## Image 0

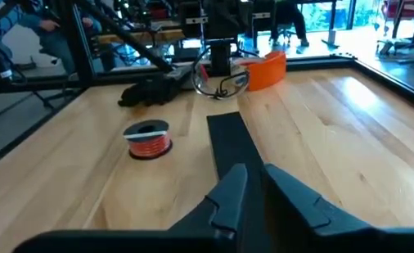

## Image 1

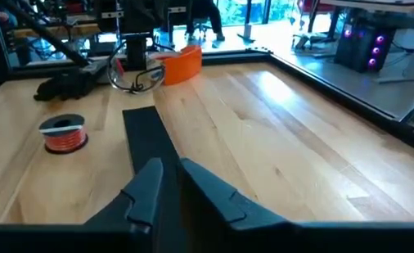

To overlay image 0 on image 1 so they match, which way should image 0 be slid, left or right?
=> Left
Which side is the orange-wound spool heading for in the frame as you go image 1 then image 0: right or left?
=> Right
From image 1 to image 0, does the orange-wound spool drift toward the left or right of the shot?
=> Right
